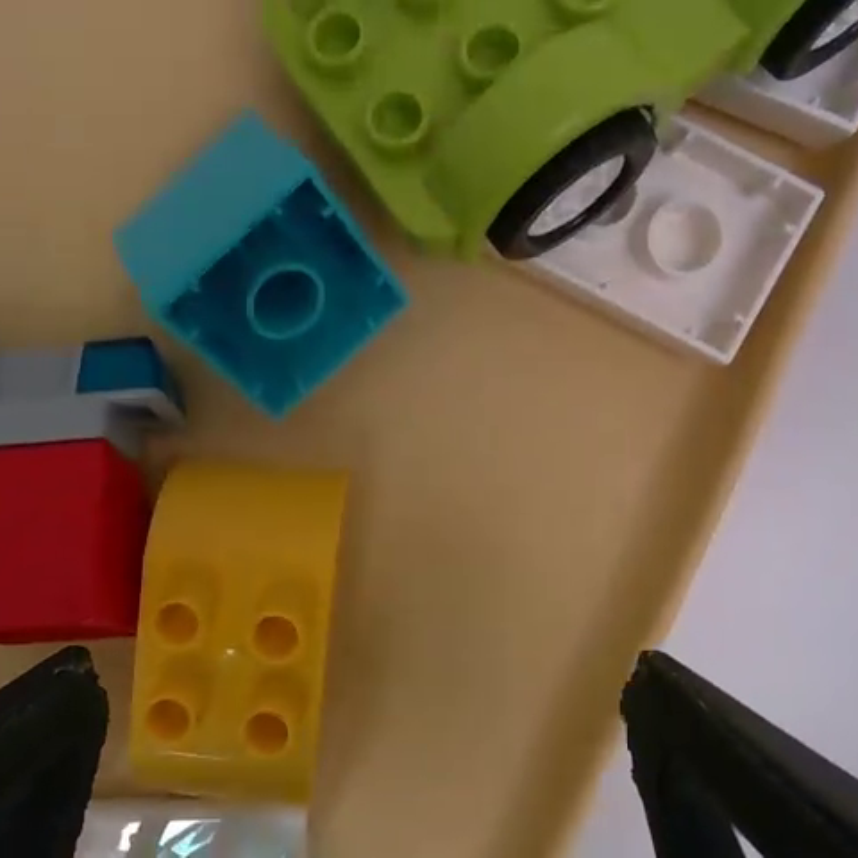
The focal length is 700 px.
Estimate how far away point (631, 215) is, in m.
0.118
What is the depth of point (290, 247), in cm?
11.2
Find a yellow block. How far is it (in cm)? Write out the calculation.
Pixel: (238, 664)
Edges: (215, 796), (251, 465)
Span in the image = √((251 − 215)² + (796 − 465)²) = 333 px
Physical span ≈ 5.7 cm
Depth = focal length × physical span / span in the image = 700 × 5.7 / 333 = 12.0 cm
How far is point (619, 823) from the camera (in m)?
0.137
